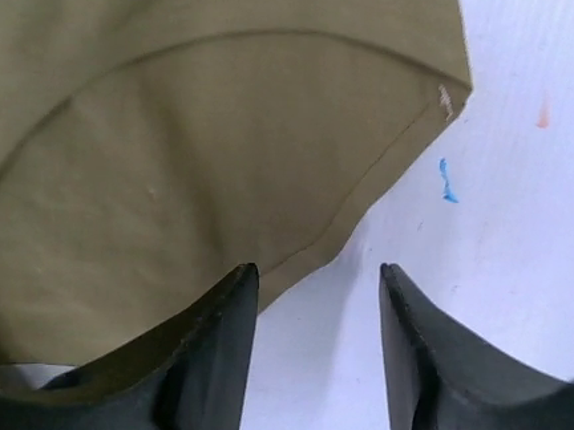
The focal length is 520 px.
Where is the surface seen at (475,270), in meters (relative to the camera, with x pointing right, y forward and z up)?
(0.065, 0.175, -0.019)

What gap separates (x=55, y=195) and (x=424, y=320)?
0.108 metres

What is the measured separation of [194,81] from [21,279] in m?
0.078

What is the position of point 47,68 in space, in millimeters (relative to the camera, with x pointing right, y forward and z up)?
(-61, 138, 38)

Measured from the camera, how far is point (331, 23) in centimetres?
13.8

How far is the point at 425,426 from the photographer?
0.076 metres

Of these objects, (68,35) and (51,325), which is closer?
(68,35)

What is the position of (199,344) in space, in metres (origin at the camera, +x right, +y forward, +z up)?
(-0.014, 0.091, -0.022)

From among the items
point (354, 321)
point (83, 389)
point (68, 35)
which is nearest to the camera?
point (83, 389)

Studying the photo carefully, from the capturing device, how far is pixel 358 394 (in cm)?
19.3

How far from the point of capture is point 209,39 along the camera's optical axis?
0.137 metres

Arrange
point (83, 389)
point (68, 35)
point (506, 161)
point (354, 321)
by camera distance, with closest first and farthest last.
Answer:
point (83, 389), point (68, 35), point (506, 161), point (354, 321)

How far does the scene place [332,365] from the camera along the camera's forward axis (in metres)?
0.186

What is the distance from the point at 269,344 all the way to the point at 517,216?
0.311 feet

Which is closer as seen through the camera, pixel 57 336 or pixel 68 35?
pixel 68 35

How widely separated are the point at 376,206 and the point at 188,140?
0.060 m

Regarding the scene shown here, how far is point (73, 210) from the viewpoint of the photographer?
0.154 metres

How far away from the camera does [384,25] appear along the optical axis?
139mm

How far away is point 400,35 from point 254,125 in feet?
0.159

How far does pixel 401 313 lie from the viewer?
4.09 inches

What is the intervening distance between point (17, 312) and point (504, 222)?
6.13 inches

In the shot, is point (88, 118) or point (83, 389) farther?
point (88, 118)

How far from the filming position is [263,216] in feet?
0.525
